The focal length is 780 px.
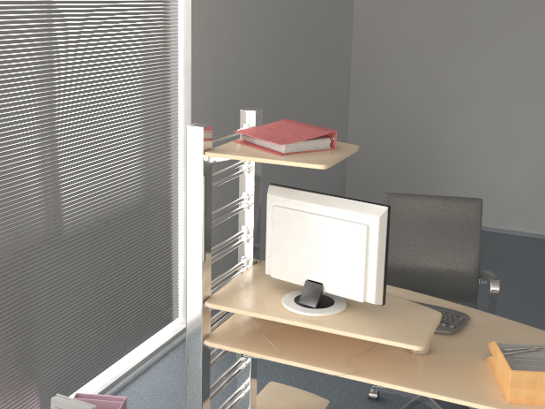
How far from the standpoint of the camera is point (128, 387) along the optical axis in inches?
164

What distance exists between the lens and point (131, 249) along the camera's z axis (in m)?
4.24

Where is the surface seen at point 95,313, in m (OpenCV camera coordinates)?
(-0.90, 0.55, 3.99)

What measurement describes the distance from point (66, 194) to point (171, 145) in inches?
38.6

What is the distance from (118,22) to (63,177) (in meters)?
0.85

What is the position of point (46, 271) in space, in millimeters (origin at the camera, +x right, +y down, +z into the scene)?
(-1042, 309, 3574)

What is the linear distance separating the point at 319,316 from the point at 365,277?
8.7 inches

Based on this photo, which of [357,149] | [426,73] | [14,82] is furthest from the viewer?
[426,73]

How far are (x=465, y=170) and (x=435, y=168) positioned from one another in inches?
10.4

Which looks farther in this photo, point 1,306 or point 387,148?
point 387,148

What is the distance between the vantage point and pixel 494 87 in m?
6.83

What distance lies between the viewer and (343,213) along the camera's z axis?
2.89 meters

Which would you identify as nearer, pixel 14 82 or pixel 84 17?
pixel 14 82

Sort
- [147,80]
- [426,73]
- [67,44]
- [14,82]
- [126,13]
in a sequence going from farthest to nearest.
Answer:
[426,73], [147,80], [126,13], [67,44], [14,82]

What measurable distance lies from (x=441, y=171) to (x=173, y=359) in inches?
142

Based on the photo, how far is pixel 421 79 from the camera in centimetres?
705

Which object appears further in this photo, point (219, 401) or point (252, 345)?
point (219, 401)

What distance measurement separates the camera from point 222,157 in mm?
2823

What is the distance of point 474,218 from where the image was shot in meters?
4.00

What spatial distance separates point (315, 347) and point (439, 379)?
1.55 ft

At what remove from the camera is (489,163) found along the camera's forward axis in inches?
276

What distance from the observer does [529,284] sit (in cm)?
587

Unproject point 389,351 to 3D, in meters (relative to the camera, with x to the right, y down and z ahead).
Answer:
(0.44, 0.55, 3.02)
